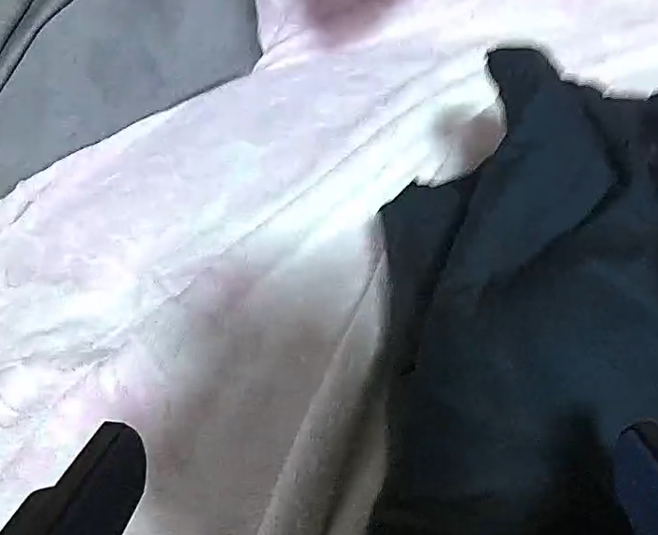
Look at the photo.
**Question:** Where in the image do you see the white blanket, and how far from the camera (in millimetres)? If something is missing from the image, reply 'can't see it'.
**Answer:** column 94, row 298, 289 mm

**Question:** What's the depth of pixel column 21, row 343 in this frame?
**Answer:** It's roughly 278 mm from the lens.

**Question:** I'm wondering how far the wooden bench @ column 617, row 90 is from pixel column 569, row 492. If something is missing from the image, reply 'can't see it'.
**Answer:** can't see it

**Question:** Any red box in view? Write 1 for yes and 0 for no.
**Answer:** 0

